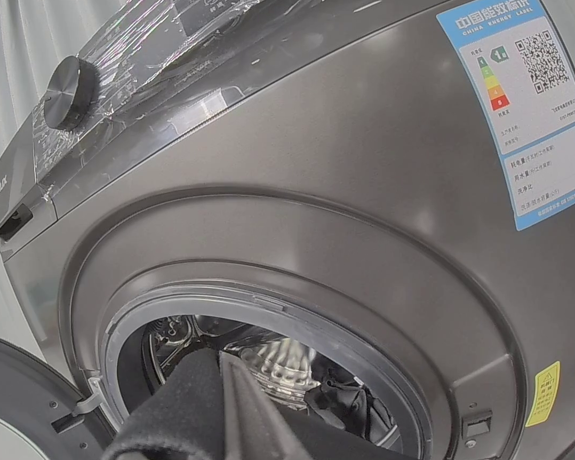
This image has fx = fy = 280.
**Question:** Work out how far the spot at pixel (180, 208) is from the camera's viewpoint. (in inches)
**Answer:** 6.8 inches.

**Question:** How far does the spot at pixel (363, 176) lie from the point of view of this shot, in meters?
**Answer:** 0.137 meters.

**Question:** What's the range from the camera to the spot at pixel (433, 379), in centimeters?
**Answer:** 16.4 centimeters.

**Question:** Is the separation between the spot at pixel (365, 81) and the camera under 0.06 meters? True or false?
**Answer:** False.

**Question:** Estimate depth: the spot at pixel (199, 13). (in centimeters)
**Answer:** 12.1 centimeters.

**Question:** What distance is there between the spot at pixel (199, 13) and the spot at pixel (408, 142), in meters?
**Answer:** 0.129 meters.

